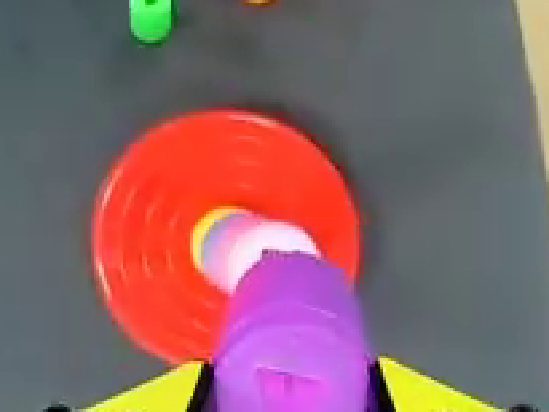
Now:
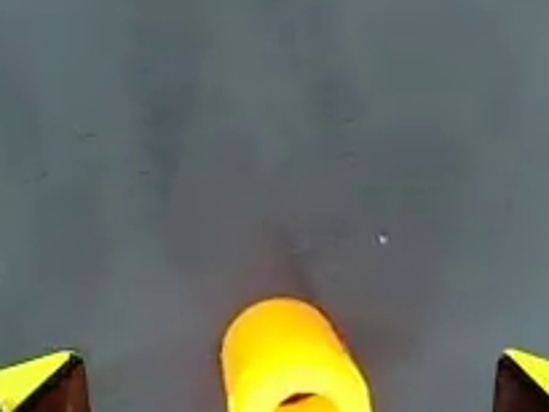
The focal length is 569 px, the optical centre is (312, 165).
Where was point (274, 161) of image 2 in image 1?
out of view
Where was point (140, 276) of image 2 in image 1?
out of view
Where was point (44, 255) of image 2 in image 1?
out of view
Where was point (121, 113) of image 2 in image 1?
out of view
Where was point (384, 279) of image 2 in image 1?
out of view
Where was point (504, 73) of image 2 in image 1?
out of view
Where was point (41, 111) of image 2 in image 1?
out of view
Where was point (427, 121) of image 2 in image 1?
out of view
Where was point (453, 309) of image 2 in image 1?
out of view
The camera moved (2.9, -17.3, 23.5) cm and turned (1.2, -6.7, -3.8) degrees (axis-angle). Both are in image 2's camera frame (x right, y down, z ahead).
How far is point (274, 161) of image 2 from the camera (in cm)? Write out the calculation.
Match in image 1: out of view, so can't triangulate
Depth by eye ~ 15.1 cm
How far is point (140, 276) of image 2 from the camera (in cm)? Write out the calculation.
Match in image 1: out of view, so can't triangulate
Depth by eye ~ 14.5 cm
